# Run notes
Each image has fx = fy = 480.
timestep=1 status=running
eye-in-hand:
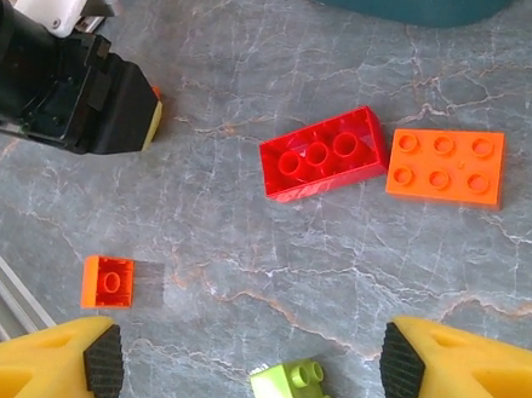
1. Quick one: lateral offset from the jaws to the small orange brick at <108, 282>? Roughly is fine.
4 in left
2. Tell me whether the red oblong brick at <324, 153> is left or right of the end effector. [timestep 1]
right
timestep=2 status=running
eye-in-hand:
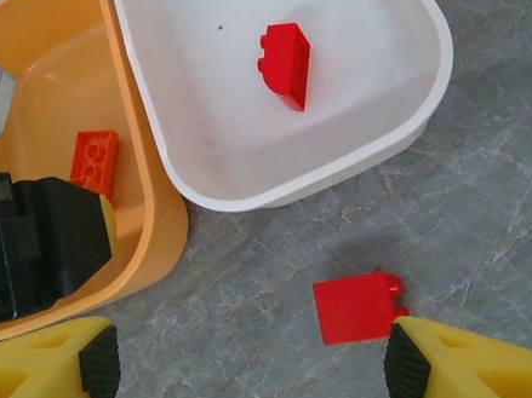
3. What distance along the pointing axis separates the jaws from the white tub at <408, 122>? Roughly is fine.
5 in
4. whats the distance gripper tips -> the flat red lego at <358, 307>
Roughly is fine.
6 in
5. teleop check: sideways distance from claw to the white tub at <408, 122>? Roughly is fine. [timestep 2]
3 in right
